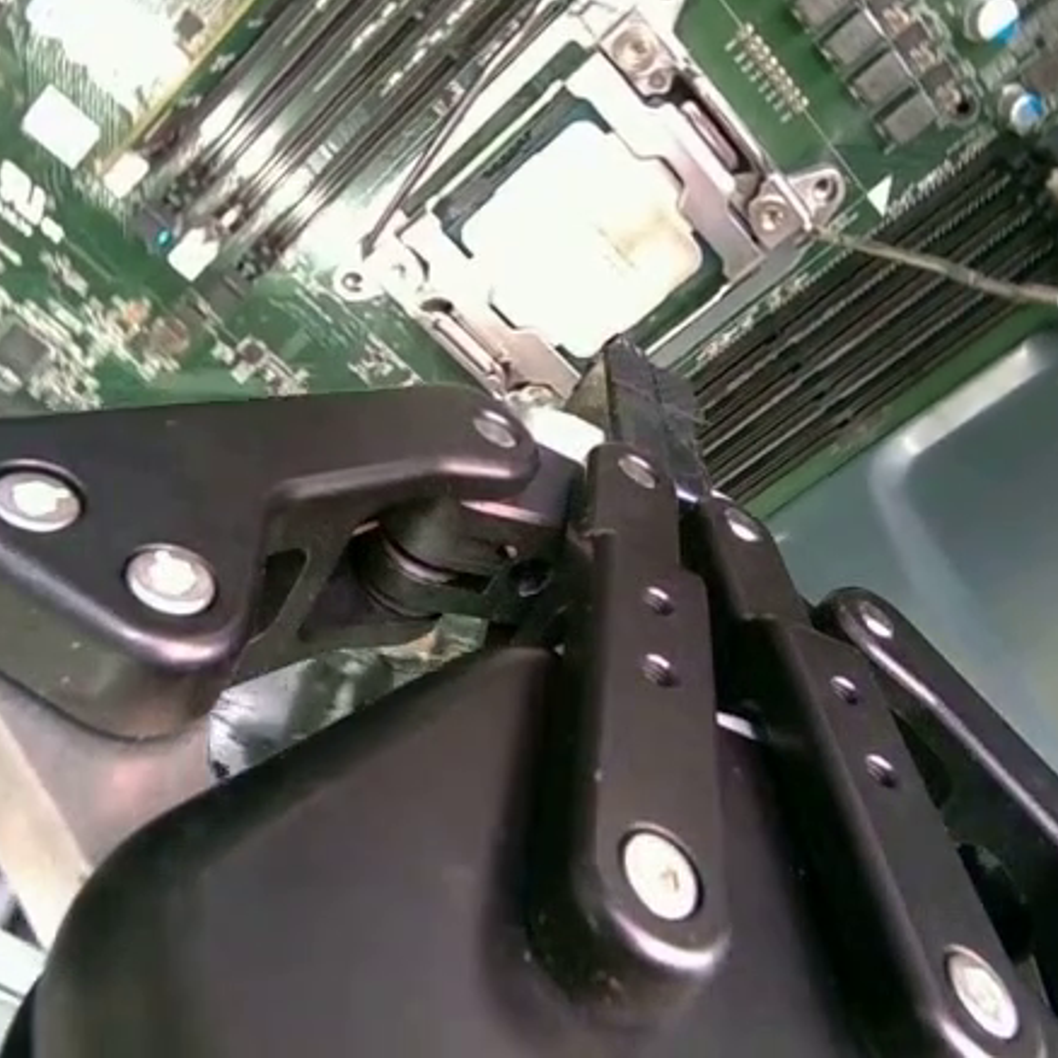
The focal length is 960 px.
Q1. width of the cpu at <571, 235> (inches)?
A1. 1.9

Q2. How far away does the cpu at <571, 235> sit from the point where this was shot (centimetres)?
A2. 21.0

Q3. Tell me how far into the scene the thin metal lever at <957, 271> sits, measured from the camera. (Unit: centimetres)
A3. 21.7

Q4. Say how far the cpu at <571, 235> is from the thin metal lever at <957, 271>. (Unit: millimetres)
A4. 88

